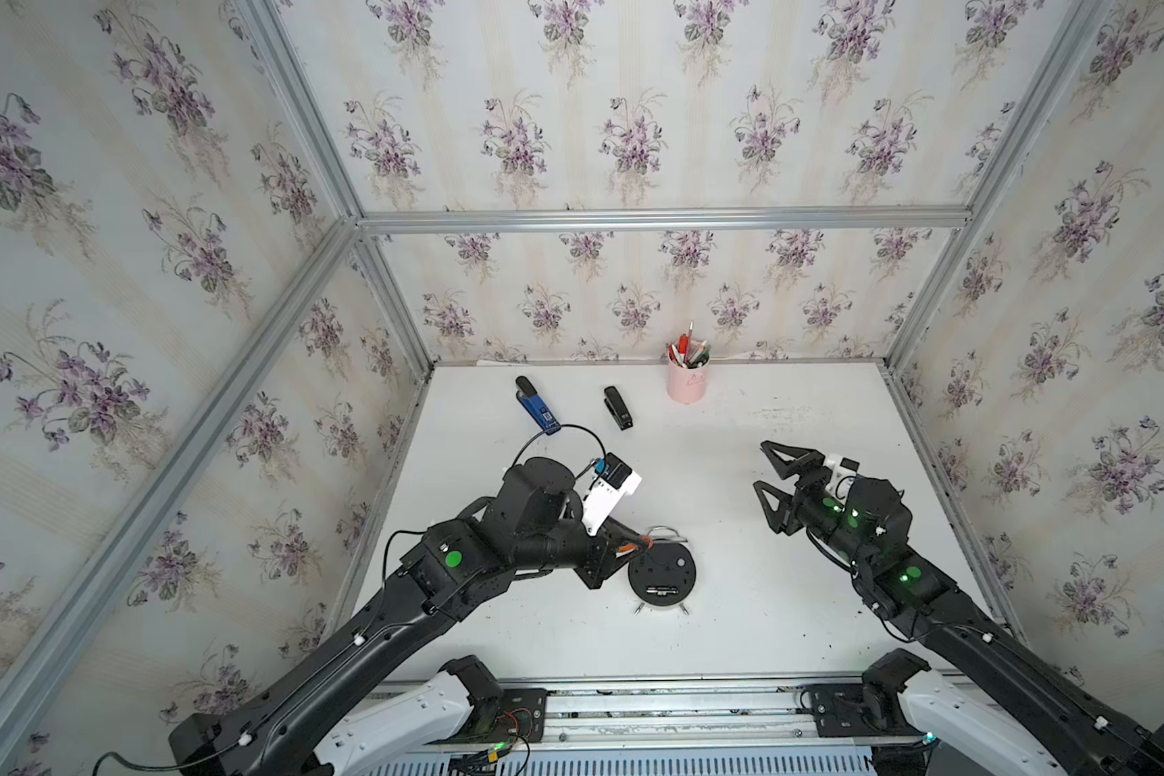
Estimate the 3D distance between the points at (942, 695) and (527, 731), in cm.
56.4
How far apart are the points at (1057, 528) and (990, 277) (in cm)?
47.3
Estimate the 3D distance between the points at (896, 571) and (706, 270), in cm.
72.7
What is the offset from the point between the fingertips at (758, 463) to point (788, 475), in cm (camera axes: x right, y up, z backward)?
1.9, -0.6, 8.9
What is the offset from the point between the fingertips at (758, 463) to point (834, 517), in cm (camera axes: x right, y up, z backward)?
7.3, -5.8, 11.3
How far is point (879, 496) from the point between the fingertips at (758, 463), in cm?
20.8
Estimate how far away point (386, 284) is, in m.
1.052
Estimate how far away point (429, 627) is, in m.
0.439
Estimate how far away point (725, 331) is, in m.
1.216
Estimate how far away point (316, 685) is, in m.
0.403
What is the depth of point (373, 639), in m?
0.422
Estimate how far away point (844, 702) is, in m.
0.737
